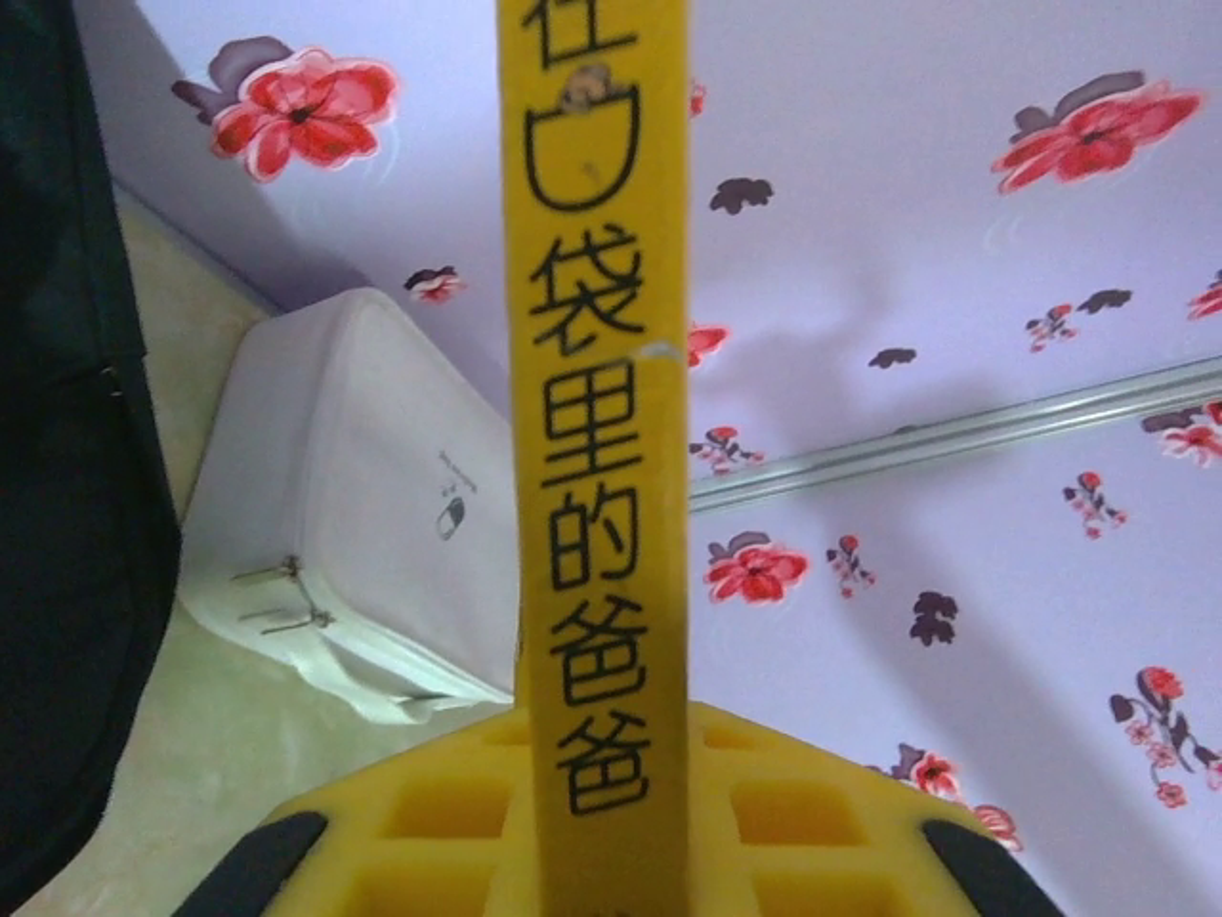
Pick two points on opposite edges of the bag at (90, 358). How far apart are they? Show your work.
Physical size ≈ 29.7 cm
Opposite edges: (90, 88), (90, 835)
Apparent size = 835 − 88 = 747 px
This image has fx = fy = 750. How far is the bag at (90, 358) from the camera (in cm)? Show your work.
Depth = focal length × physical size ÷ apparent size = 750 × 29.7 ÷ 747 = 29.8 cm
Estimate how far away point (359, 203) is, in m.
0.479
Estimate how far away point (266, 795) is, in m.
0.425
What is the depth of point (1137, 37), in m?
0.429
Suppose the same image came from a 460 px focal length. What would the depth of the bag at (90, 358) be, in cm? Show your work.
Depth = focal length × physical size ÷ apparent size = 460 × 29.7 ÷ 747 = 18.3 cm
